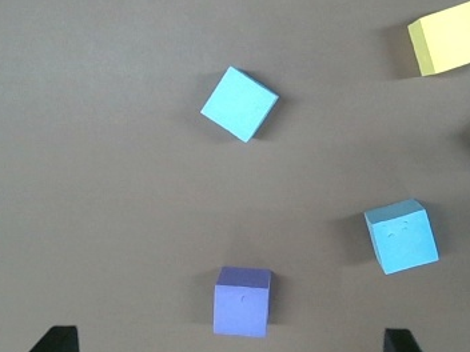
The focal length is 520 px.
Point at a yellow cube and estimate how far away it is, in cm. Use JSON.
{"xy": [450, 38], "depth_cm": 52.9}
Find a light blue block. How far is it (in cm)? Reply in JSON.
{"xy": [399, 227], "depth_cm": 55.9}
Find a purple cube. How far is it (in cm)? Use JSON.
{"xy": [242, 290], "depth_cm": 58.1}
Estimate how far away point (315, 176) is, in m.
0.618
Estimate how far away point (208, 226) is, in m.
0.635
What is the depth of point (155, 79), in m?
0.614
